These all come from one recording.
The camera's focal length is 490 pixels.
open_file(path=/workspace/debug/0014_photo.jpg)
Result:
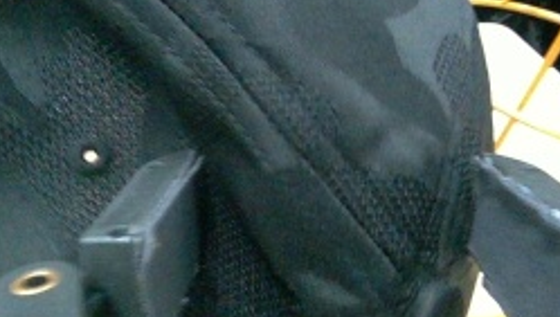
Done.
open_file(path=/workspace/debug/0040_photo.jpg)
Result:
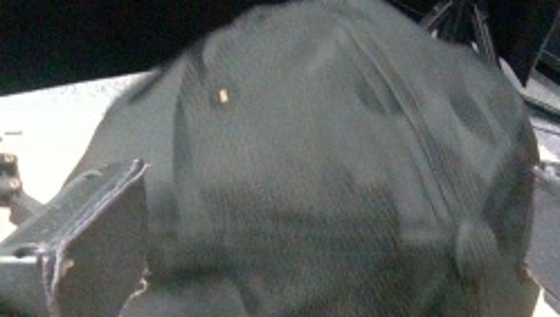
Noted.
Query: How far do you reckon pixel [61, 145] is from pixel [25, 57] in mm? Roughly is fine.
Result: Around 858 mm
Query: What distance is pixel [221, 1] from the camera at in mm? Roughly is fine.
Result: Around 1298 mm
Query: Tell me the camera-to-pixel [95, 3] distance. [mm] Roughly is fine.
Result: Around 1177 mm
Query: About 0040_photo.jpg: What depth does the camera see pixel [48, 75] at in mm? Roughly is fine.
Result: Around 1256 mm
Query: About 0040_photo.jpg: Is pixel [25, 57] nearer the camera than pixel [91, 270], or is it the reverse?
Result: Pixel [91, 270]
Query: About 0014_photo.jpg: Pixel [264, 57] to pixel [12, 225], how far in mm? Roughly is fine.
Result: Around 60 mm
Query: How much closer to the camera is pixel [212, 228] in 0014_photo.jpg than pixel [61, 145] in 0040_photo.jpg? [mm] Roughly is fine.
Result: 390 mm
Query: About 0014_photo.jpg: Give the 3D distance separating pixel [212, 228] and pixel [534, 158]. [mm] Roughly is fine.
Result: Around 506 mm
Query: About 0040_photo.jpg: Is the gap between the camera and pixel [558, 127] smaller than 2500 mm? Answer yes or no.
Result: Yes
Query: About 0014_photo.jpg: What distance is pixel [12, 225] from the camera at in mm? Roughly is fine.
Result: Around 96 mm
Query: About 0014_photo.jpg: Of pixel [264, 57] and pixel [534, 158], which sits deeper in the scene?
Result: Pixel [534, 158]
